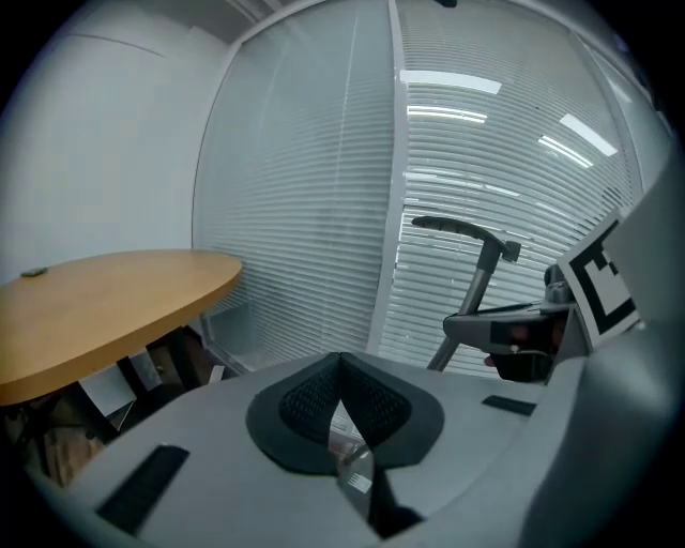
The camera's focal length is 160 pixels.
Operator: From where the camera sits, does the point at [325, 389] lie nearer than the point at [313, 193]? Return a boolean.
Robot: True
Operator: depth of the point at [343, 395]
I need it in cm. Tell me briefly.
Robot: Approximately 9.5 centimeters.
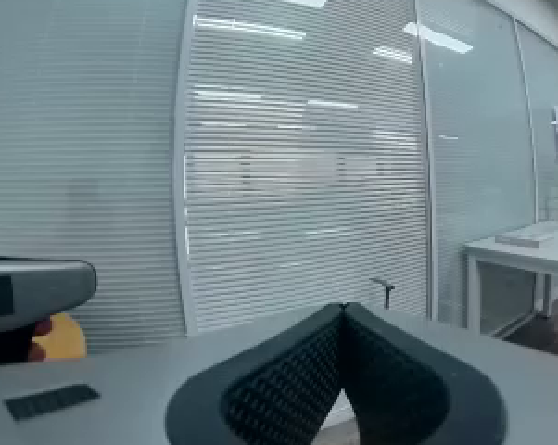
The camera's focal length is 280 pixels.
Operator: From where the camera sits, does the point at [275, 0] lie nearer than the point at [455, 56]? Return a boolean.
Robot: True
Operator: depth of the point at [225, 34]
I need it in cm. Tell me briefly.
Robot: Approximately 82.9 centimeters.
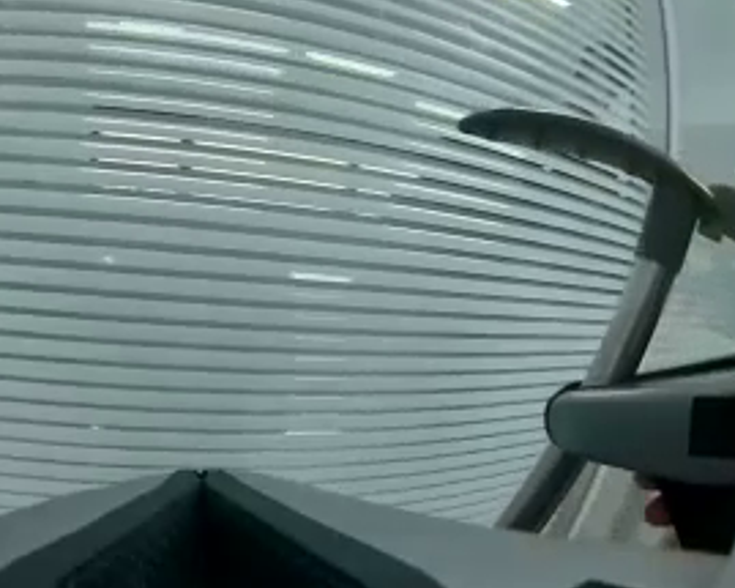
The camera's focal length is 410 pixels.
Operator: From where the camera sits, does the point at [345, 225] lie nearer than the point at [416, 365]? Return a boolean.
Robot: True
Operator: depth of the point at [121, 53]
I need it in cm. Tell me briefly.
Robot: Approximately 25.1 centimeters.
